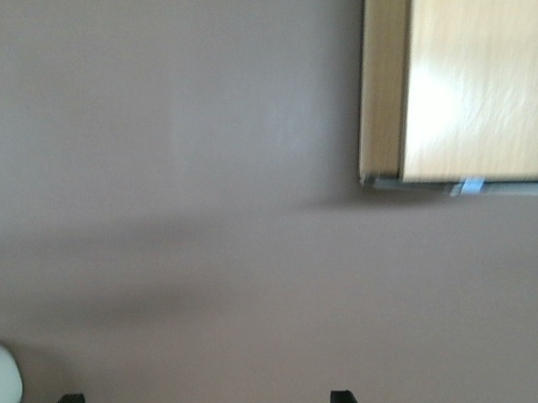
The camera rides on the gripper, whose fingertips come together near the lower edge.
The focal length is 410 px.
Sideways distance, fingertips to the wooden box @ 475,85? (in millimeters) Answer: 245 mm to the right, more or less.
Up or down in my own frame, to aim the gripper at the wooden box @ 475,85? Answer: The gripper should go up.
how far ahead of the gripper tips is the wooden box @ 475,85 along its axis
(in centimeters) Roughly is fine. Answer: About 28 cm.
